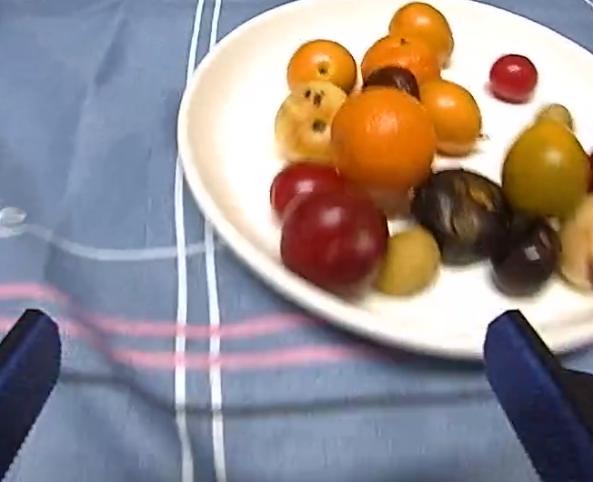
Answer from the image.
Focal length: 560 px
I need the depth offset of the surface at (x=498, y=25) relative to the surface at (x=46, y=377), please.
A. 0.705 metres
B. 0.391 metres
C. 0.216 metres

C

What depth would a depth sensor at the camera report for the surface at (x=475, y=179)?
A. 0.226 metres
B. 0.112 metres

A

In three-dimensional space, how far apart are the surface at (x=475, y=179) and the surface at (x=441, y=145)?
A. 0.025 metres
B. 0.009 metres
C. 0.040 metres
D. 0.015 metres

C

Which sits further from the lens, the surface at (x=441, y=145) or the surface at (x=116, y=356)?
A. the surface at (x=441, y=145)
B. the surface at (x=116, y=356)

A

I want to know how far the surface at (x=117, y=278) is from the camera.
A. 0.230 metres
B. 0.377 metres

A

